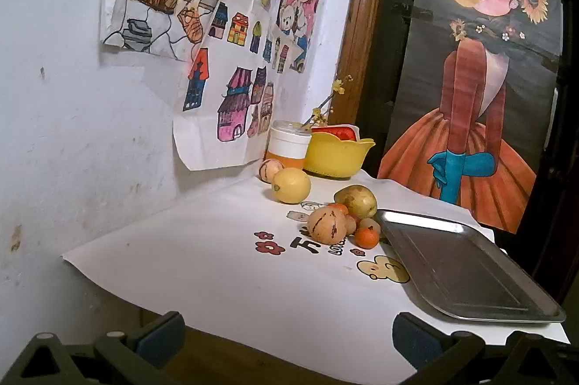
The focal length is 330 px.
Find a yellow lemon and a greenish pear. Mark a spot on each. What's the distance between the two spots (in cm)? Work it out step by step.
Yellow lemon: at (291, 185), depth ≈ 46.2 cm
Greenish pear: at (356, 201), depth ≈ 45.0 cm
Gap in the image plane ≈ 9.4 cm
Depth gap = 46.2 - 45.0 = 1.2 cm
Straight-line distance = √(gap in the image plane² + depth gap²) = √(9.4² + 1.2²) = 9.5 cm
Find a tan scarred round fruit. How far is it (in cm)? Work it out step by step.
Location: (326, 225)
Opposite edges: (307, 225), (346, 225)
Apparent size = 346 - 307 = 39 px
True size ≈ 4.4 cm
Distance = focal length · true size / apparent size = 330 · 4.4 / 39 = 37.2 cm
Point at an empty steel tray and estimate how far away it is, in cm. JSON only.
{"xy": [470, 270], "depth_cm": 37.6}
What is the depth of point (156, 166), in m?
0.326
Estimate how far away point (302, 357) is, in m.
0.191
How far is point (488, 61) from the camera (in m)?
0.830
